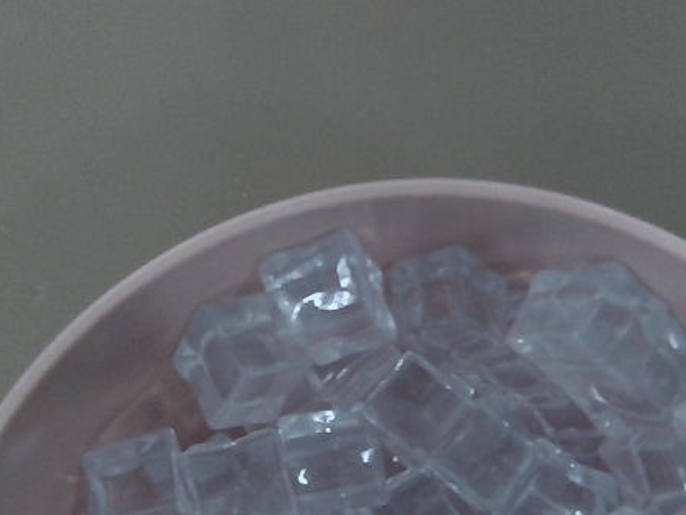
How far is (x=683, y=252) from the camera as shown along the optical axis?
0.456 ft

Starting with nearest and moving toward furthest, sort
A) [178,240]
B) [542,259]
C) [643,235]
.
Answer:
[643,235] < [542,259] < [178,240]

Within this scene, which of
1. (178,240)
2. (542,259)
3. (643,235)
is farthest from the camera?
(178,240)

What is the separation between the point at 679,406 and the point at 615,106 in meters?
0.122

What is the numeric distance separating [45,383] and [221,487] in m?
0.053

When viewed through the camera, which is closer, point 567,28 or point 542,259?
point 542,259

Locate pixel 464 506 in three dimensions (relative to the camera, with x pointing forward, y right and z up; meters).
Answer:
(0.176, 0.030, -0.062)

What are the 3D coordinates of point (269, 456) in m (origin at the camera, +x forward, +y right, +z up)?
(0.173, -0.018, -0.048)

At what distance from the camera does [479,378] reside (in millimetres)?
175

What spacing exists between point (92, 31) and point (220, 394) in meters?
0.152

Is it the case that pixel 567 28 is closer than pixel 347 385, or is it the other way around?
pixel 347 385

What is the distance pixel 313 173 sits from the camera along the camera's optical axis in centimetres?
24.3

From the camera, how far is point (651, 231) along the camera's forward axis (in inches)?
5.47

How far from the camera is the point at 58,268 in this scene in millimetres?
240

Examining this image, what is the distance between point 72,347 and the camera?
13.9cm

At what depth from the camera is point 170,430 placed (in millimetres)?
173

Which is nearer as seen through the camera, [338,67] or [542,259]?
[542,259]

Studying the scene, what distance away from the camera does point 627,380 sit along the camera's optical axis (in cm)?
15.4

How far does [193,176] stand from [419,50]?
8.7 centimetres

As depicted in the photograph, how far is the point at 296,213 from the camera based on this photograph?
0.466 ft

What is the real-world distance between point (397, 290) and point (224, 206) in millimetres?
93

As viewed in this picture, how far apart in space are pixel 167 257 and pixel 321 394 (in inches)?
2.12

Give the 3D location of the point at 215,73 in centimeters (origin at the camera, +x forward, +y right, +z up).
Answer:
(25.0, -4.3, 6.2)
